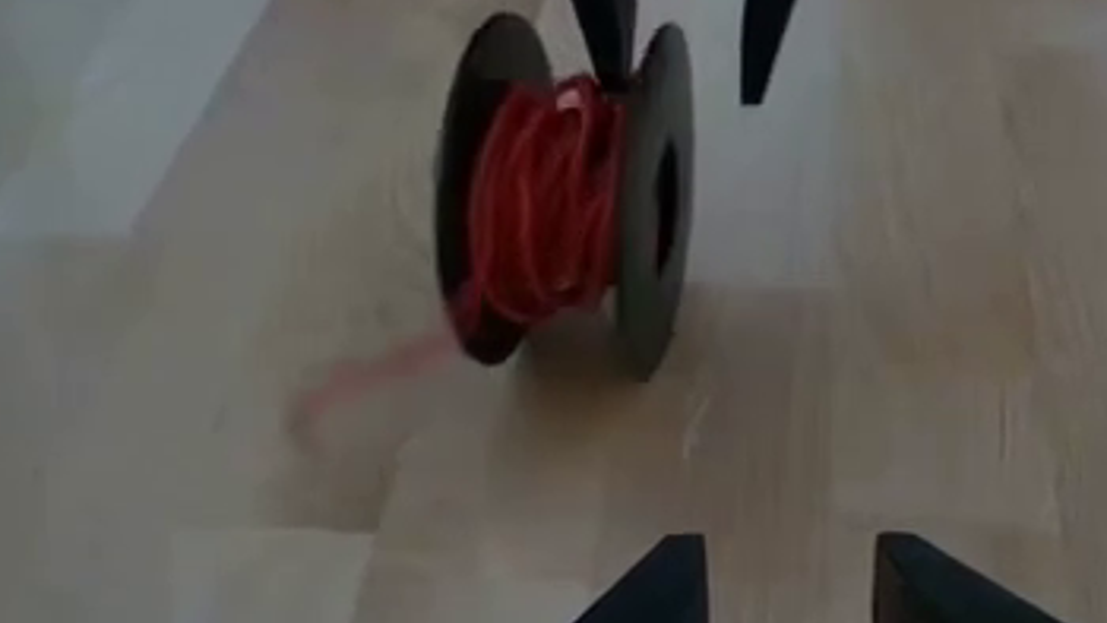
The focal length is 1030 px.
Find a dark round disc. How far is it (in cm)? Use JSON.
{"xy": [659, 159], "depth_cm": 19.9}
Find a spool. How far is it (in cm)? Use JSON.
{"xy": [504, 61], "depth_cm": 19.2}
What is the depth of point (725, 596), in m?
0.187
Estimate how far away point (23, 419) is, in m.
0.218
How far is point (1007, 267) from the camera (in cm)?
23.2
